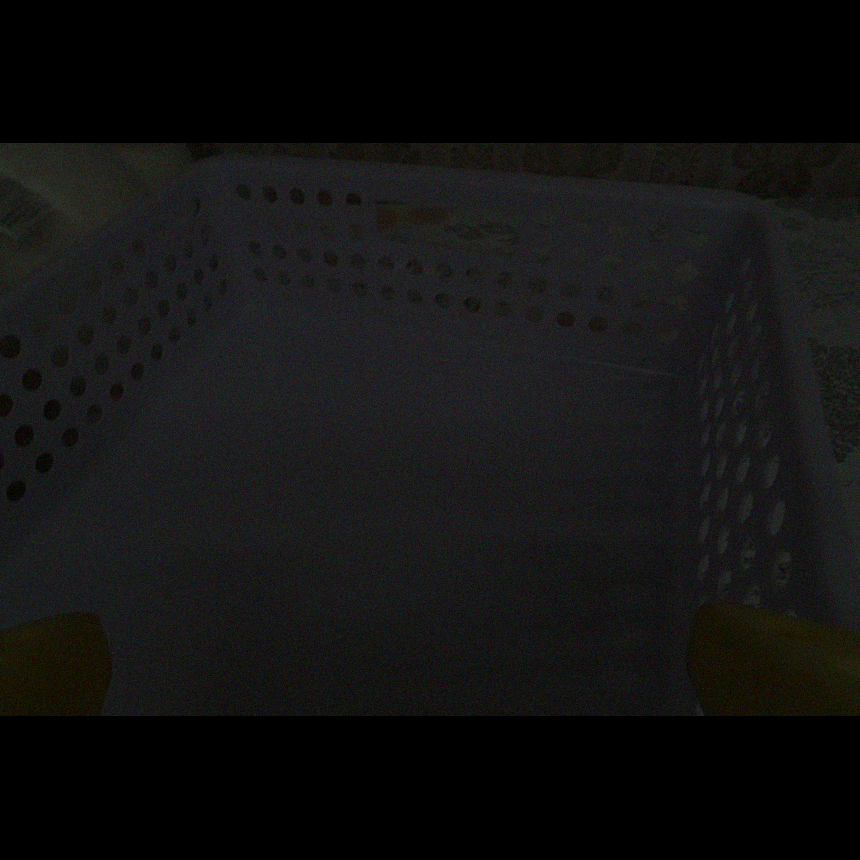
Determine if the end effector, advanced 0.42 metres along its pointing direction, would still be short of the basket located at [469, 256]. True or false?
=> False.
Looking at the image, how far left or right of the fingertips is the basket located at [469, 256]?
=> Right 0.036 metres.
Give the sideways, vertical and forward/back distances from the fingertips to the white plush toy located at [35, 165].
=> Left 0.150 metres, up 0.063 metres, forward 0.197 metres.
